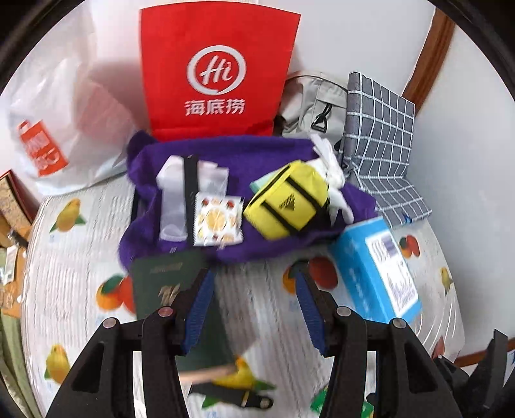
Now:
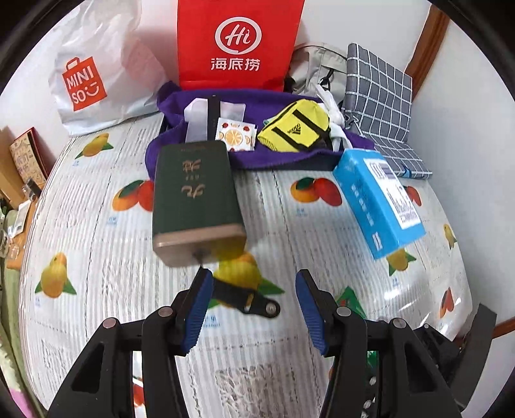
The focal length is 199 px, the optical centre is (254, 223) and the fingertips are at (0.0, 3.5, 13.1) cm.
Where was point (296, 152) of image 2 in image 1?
[289, 239]
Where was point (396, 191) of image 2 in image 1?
[397, 272]
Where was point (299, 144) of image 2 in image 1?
[292, 227]
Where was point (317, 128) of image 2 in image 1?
[314, 201]
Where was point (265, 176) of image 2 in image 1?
[255, 267]
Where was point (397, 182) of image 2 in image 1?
[399, 256]
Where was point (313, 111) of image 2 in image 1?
[309, 178]
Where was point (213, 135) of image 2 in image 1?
[191, 220]
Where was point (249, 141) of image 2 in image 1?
[234, 222]
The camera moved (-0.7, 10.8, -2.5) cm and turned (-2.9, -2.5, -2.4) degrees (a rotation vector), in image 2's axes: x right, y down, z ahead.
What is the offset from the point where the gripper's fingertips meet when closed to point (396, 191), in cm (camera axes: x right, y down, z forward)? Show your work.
Match in image 1: (397, 272)
Lens distortion: too large to triangulate
Depth ≈ 22.8 cm
Right of the camera ≈ 20.3 cm
Down from the camera ≈ -4.6 cm
From the fingertips = (right, down, depth) - fingertips = (20.3, -4.6, 22.8) - (0.0, 3.5, 13.1) = (20.3, -8.1, 9.7) cm
Would the fingertips close on that exact spot? no
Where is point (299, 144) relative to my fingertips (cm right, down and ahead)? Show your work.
Match in image 1: (292, 227)
Lens distortion: too large to triangulate
Depth ≈ 26.9 cm
Right of the camera ≈ 6.6 cm
Down from the camera ≈ -11.5 cm
From the fingertips = (right, down, depth) - fingertips = (6.6, -11.5, 26.9) - (0.0, 3.5, 13.1) = (6.6, -15.0, 13.8) cm
Would the fingertips close on that exact spot? no
